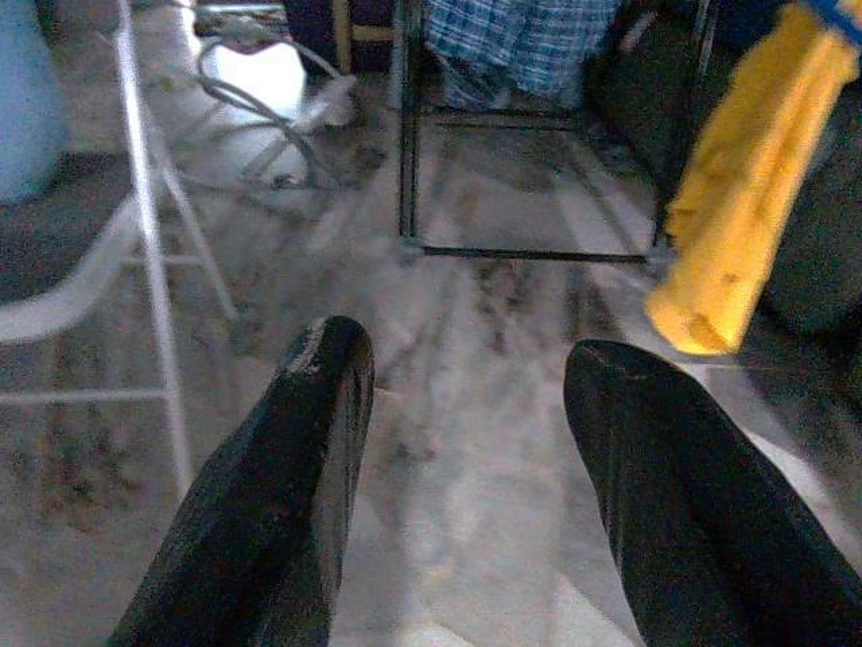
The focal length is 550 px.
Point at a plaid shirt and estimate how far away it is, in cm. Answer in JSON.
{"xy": [540, 41], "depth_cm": 55.5}
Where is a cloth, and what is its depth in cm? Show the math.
Location: (732, 205)
Edge pixels: (692, 156), (793, 200)
Apparent span = √((793 − 692)² + (200 − 156)²) = 110 px
Actual span ≈ 13.4 cm
Depth = focal length × actual span ÷ apparent span = 550 × 13.4 ÷ 110 = 67.0 cm
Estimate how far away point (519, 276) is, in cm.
114.5
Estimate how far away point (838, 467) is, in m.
0.86
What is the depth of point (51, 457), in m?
0.79
